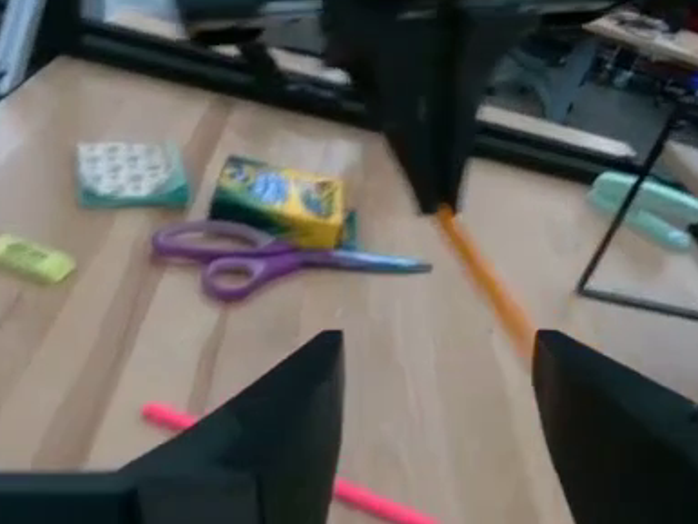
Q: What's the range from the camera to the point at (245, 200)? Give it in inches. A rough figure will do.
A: Roughly 17 in from the viewpoint.
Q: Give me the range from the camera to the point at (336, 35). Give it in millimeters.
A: Looks like 202 mm.
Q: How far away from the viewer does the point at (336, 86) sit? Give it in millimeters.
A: Estimated at 681 mm.
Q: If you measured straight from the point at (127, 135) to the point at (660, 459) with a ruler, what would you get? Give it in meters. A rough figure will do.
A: Looks like 0.52 m.
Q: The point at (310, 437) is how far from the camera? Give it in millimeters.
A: Estimated at 78 mm.
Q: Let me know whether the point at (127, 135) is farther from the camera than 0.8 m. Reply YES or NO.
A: NO
